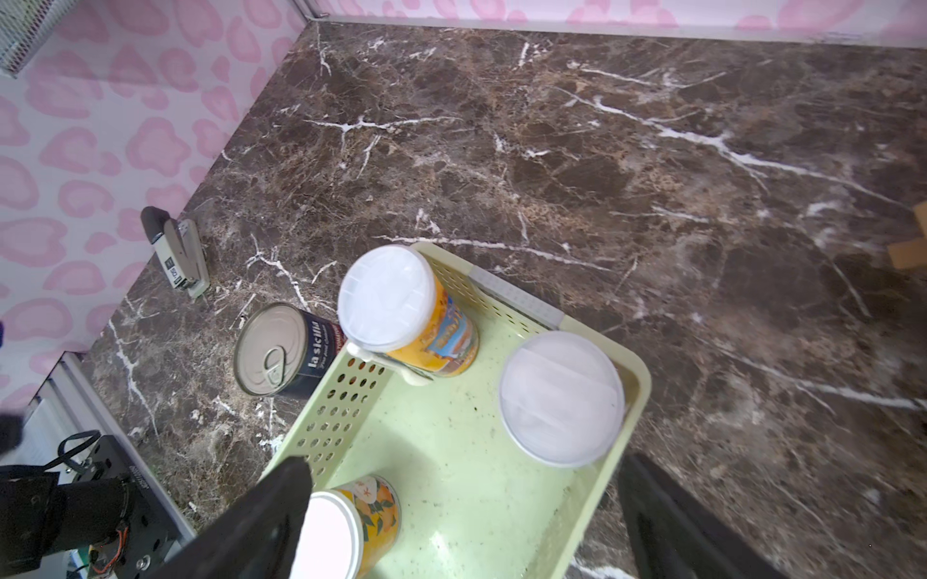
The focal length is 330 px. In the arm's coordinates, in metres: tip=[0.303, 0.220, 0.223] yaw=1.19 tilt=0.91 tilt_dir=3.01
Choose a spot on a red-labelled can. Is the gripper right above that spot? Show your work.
Red-labelled can: pixel (274, 351)
Where the gripper would land: (535, 454)
Gap right in the picture ≈ -0.196 m
Gap up in the picture ≈ 0.071 m
Picture right, in the arm's axes = (cos(yaw), sin(yaw)) = (cos(1.19), sin(1.19)) = (0.372, 0.928)
Picture up, in the arm's axes = (-sin(yaw), cos(yaw)) = (-0.928, 0.372)
Move = gap right * picture right + gap up * picture up = -0.196 * (0.372, 0.928) + 0.071 * (-0.928, 0.372) = (-0.139, -0.155) m
Target = tip + move = (0.303, 0.220) + (-0.139, -0.155) = (0.164, 0.065) m
Distance to move = sqrt((-0.139)^2 + (-0.155)^2) = 0.208 m
Lined up (within 0.02 m)? 0.208 >= 0.02, so no
